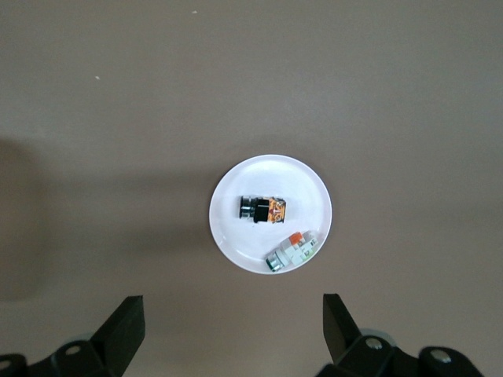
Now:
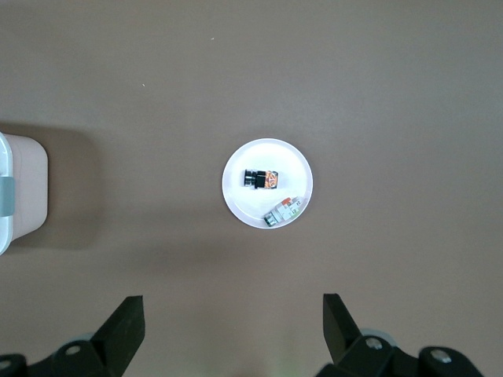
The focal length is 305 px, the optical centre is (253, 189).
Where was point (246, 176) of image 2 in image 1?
[242, 206]
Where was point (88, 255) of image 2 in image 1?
[28, 308]
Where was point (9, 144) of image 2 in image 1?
out of view
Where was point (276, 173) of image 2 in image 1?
[283, 202]
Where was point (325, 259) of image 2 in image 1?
hidden
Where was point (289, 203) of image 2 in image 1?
[300, 243]
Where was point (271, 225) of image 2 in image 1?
[275, 269]
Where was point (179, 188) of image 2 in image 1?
[151, 219]
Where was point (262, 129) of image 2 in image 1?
[263, 141]
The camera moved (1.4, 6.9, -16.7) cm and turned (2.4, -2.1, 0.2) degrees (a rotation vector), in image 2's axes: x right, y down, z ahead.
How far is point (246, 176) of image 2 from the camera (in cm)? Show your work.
Same point in image 1: (242, 206)
Lens distortion: small
Corrected for the turn = (242, 206) rotated by (-2.4, 2.1, -0.2) degrees = (253, 219)
Shift in y = 219 - 176 = 43 px
Pixels from centre = 219 - 189 = 30 px
Depth = (focal length * move down - pixels from centre * move ahead) / shift = (305 * 6.9 - 30 * (-16.7)) / 43 = (2104.5 - (-501)) / 43 = 2605.5 / 43 = 60.6 cm
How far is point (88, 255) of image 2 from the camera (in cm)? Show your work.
Same point in image 1: (28, 308)
Lens distortion: small
Corrected for the turn = (28, 308) rotated by (-2.4, 2.1, -0.2) degrees = (42, 320)
Shift in y = 320 - 255 = 65 px
Pixels from centre = 320 - 189 = 131 px
Depth = (focal length * move down - pixels from centre * move ahead) / shift = (305 * 6.9 - 131 * (-16.7)) / 65 = (2104.5 - (-2187.7)) / 65 = 4292.2 / 65 = 66.0 cm
